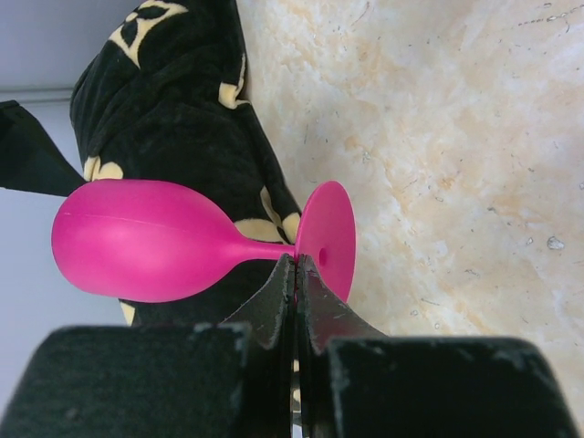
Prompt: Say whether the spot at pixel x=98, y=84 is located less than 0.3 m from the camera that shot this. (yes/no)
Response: no

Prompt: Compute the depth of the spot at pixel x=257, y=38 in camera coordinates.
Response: I'd say 0.459 m.

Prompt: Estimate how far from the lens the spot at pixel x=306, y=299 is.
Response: About 0.097 m.

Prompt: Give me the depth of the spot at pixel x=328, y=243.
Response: Somewhere near 0.181 m.

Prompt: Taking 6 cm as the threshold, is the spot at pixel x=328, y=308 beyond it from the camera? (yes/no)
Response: yes

